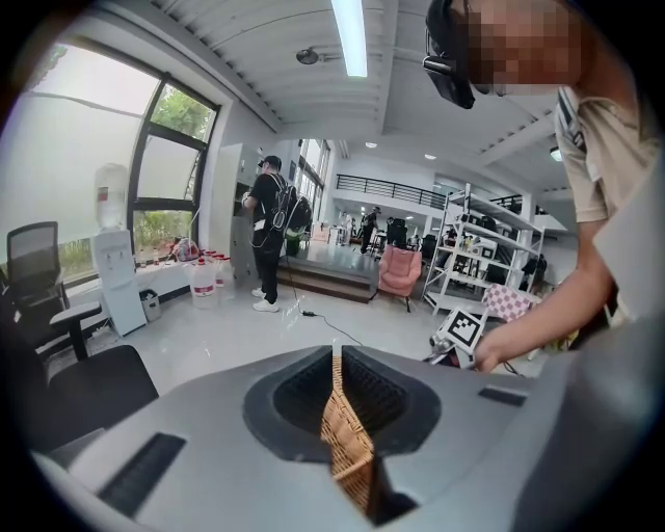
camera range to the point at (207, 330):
112cm.
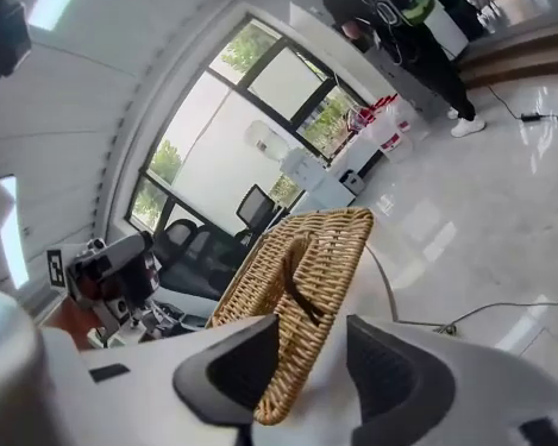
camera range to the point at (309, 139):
224cm.
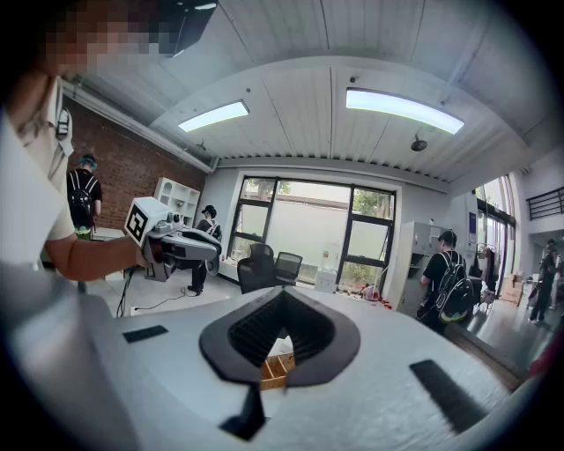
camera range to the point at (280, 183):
314cm.
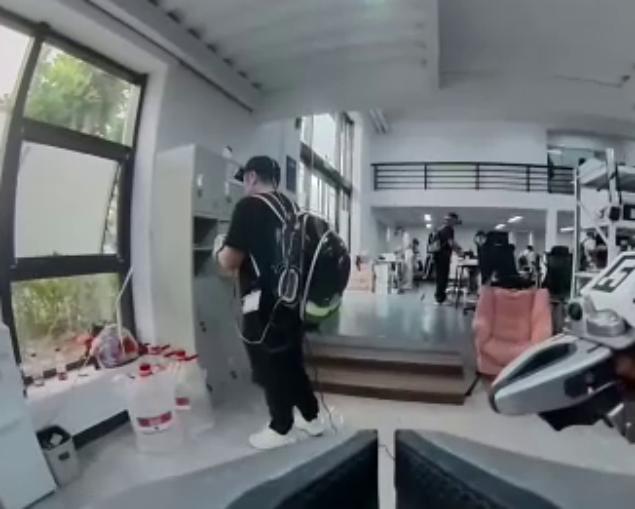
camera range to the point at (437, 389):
199cm.
